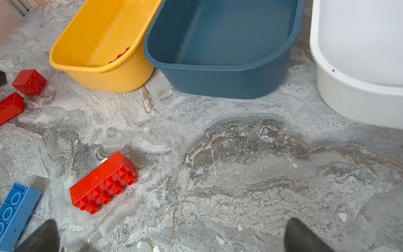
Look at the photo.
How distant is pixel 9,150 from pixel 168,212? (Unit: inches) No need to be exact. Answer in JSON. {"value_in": 12}
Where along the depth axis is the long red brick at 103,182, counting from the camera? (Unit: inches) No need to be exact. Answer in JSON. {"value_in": 10}
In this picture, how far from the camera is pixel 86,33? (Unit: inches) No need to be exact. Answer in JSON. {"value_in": 14}
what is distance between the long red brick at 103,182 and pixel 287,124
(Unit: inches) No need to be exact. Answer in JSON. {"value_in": 8}
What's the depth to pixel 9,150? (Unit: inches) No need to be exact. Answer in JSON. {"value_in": 14}
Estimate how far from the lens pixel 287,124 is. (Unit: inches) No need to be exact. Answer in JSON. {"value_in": 10}
